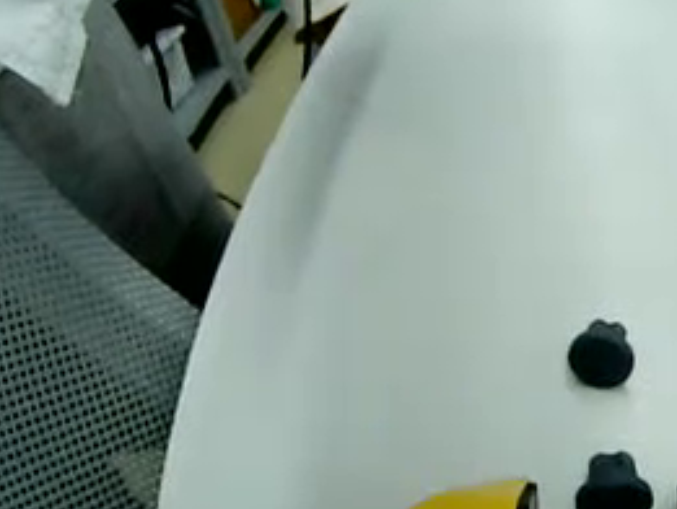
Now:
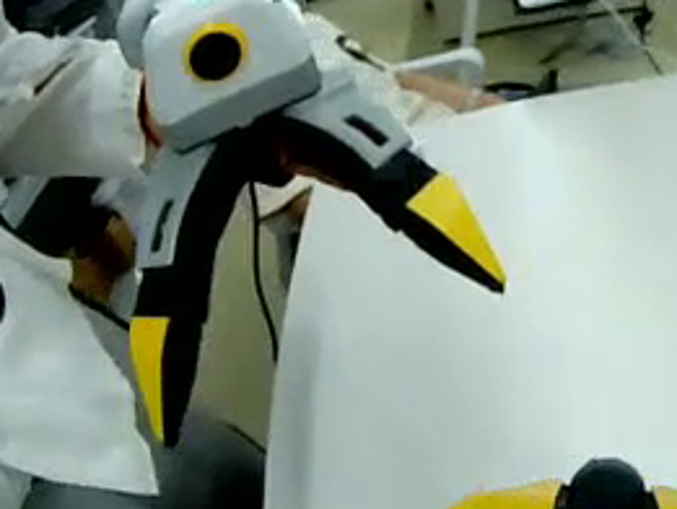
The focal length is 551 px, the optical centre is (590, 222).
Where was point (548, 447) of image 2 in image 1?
out of view
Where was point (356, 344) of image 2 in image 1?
[416, 51]
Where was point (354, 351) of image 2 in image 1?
[412, 57]
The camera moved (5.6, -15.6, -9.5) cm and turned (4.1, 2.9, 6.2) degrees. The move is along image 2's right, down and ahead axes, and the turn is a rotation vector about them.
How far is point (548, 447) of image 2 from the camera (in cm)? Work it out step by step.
Same point in image 1: out of view, so can't triangulate
Depth by eye ≈ 31.9 cm
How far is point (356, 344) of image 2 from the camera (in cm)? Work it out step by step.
Same point in image 1: (416, 51)
Lens distortion: too large to triangulate
Depth by eye ≈ 38.6 cm
